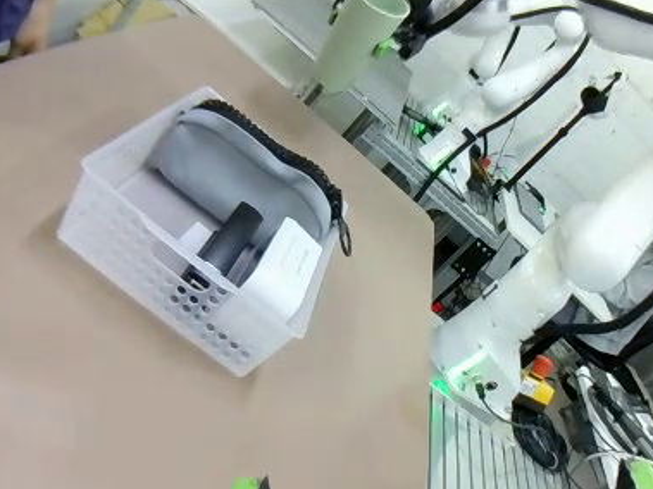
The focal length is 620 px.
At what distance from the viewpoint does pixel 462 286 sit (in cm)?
226.8

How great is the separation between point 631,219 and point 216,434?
692mm

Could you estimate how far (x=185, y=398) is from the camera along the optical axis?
44.8cm

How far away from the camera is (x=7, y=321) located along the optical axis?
38.4 cm

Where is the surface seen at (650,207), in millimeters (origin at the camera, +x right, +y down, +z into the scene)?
(476, -62, 838)

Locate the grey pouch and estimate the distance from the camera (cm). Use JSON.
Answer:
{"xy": [233, 173], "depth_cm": 62.6}

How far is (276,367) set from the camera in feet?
1.795

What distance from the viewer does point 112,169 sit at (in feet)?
1.719

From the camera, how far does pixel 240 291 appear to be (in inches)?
18.14

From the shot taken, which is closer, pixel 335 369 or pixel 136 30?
pixel 335 369

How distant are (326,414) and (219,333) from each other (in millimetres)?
131

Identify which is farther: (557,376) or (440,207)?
(440,207)

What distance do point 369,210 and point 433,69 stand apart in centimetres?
243.7

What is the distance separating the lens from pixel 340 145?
3.570 feet

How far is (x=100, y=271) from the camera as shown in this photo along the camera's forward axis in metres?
0.482

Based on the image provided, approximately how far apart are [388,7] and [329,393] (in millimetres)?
565

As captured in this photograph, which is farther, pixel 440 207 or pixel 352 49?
pixel 440 207

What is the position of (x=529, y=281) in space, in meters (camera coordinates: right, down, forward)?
(0.329, 0.058, 0.976)
